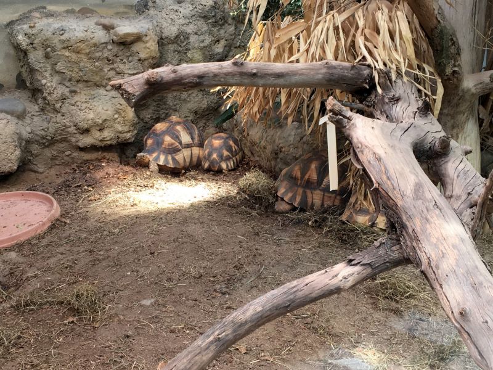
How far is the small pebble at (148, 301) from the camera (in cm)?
293.8
